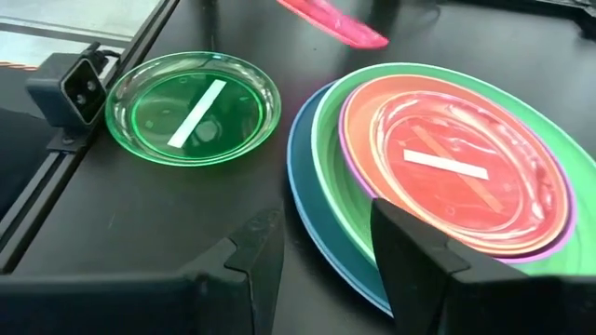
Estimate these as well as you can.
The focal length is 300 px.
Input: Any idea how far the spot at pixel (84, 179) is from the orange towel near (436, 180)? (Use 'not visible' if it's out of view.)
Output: not visible
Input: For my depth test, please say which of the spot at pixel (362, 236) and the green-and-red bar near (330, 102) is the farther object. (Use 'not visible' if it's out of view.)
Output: not visible
